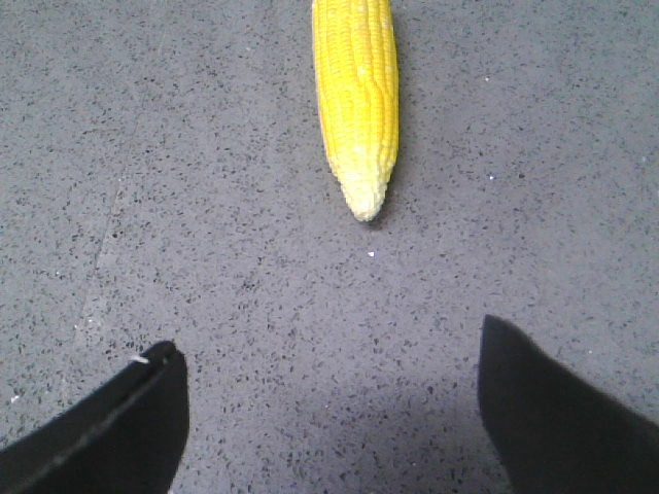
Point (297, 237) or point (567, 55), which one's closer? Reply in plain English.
That would be point (297, 237).

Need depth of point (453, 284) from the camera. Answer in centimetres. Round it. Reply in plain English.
Roughly 26 centimeters from the viewpoint.

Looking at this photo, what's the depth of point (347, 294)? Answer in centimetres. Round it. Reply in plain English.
It's roughly 26 centimeters from the lens.

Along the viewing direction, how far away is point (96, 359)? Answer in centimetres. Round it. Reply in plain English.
25 centimeters, roughly.

